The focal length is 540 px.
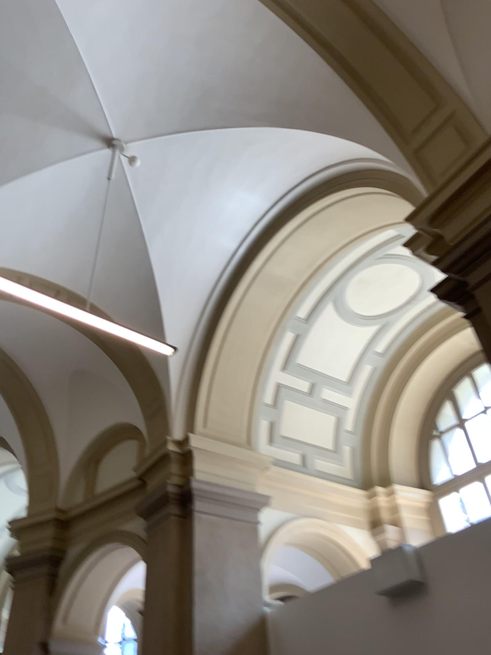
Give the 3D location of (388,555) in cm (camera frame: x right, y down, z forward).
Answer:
(116, 187, 443)

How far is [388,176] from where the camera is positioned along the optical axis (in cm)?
448

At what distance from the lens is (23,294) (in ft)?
12.3

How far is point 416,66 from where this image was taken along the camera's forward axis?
4016 millimetres

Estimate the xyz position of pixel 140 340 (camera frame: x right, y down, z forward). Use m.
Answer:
(-0.81, 0.11, 4.16)

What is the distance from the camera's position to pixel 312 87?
4586 millimetres

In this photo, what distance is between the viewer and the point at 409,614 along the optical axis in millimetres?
4098

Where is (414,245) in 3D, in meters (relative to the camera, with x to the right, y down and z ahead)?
(1.19, -0.57, 3.86)

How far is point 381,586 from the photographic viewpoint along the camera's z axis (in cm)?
428

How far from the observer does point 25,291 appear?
149 inches

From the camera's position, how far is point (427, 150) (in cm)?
398

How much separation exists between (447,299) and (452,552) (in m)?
1.89

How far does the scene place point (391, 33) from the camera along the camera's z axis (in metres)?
4.09

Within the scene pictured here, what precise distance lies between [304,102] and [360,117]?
1.85 feet
